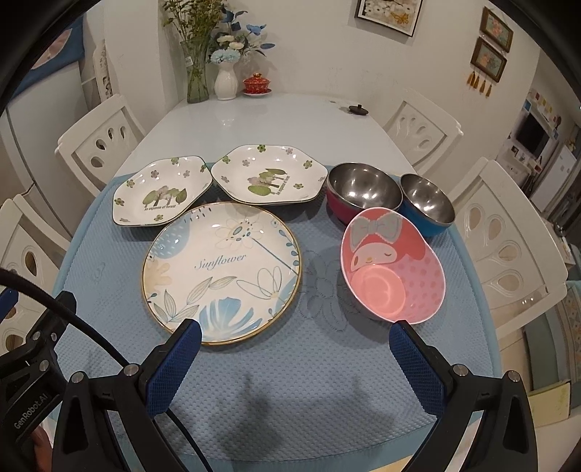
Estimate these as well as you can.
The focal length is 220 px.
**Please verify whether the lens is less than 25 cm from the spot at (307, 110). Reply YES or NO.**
NO

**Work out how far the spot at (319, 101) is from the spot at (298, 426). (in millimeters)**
925 mm

